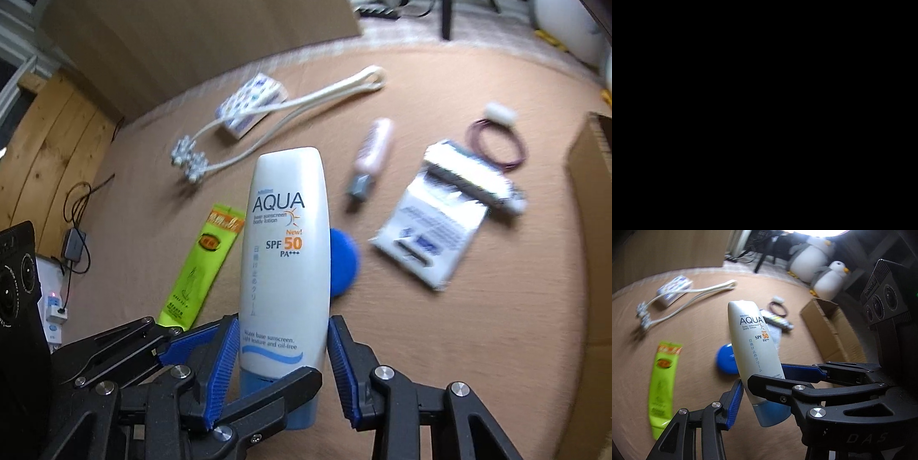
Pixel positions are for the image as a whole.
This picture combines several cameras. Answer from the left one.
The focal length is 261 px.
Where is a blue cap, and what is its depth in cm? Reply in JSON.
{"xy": [344, 264], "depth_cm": 17.2}
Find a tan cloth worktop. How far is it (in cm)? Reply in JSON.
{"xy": [427, 342], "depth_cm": 14.4}
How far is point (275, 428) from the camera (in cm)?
6.4
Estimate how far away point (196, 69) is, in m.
0.36
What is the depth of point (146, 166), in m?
0.37
